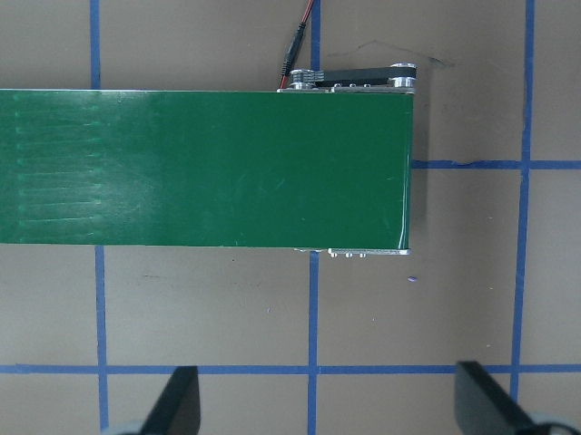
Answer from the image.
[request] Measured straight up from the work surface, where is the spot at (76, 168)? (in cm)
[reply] 6.9 cm
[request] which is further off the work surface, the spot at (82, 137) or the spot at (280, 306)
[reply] the spot at (82, 137)
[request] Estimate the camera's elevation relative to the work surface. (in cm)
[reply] 47.5 cm
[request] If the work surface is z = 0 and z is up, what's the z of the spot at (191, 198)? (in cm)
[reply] 6.9 cm
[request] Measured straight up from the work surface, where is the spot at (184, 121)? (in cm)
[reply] 6.7 cm
